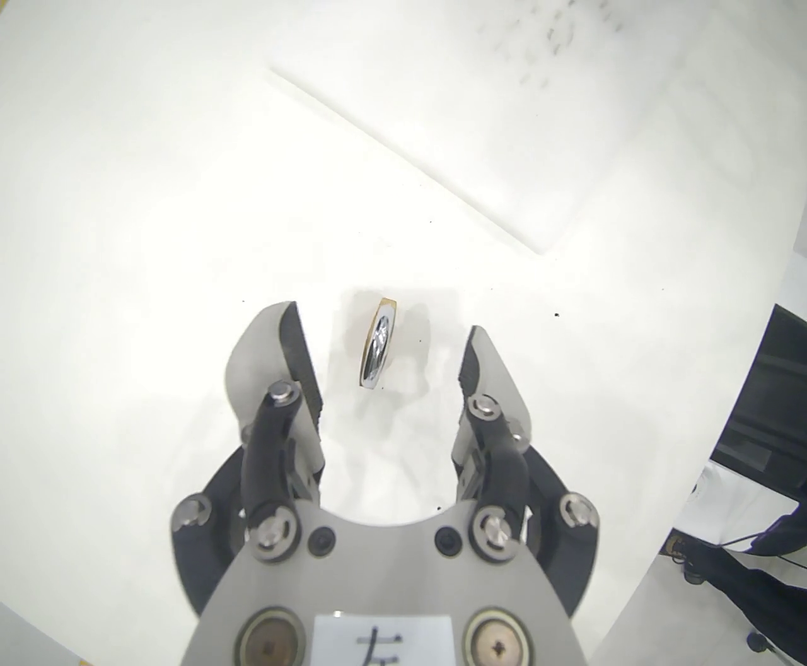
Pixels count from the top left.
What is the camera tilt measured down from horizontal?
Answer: 86°.
